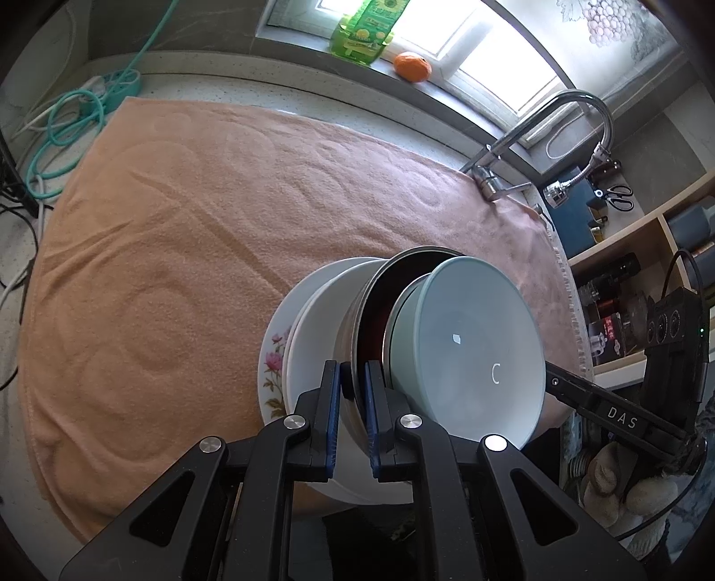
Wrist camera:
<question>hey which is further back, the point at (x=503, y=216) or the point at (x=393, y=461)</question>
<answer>The point at (x=503, y=216).</answer>
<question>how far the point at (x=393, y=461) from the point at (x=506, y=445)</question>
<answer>3.3 cm.</answer>
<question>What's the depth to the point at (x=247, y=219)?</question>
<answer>22.0 cm.</answer>
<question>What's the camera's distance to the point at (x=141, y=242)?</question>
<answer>17.3 cm.</answer>
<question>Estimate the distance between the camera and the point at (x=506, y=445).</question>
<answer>6.2 cm.</answer>
